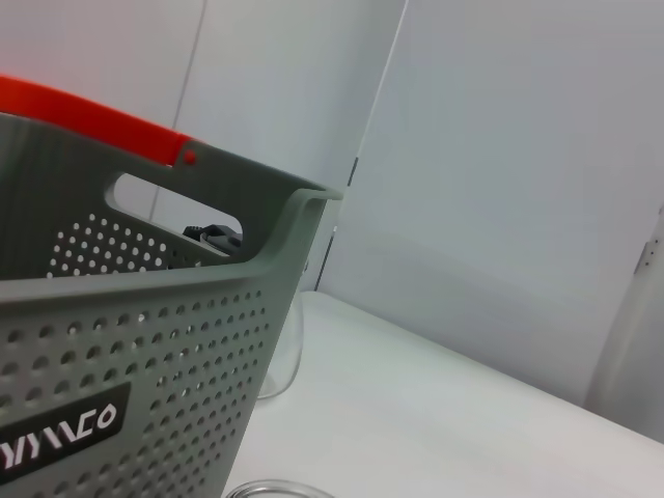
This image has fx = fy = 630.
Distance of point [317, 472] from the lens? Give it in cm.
The camera is 43.4cm from point [317, 472].

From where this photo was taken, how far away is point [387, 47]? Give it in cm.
Around 87.5cm.

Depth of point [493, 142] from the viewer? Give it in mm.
836mm from the camera.

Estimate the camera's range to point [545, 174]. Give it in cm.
Around 81.6cm.

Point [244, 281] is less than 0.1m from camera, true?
No

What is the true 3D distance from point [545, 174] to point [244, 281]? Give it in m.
My estimate is 0.644m.

